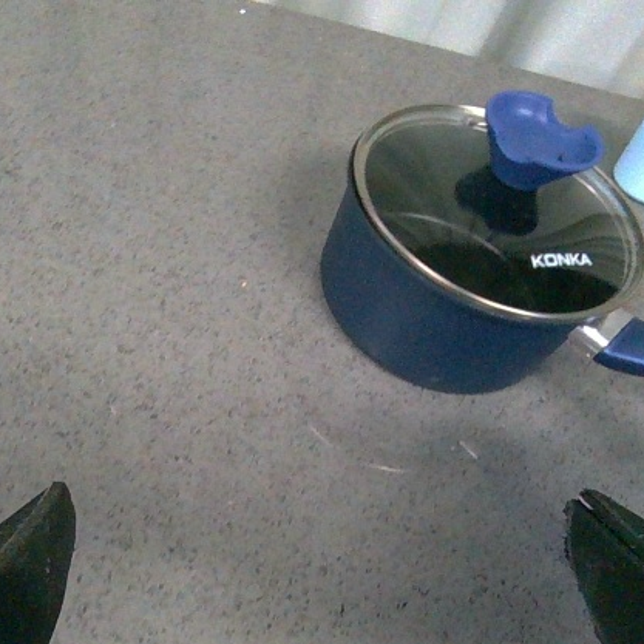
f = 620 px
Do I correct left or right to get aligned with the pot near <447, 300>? right
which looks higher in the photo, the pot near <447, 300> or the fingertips the pot near <447, 300>
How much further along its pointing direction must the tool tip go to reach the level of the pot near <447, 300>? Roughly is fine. approximately 20 centimeters
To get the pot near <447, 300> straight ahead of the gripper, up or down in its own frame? down
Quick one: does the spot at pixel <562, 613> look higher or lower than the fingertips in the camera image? lower
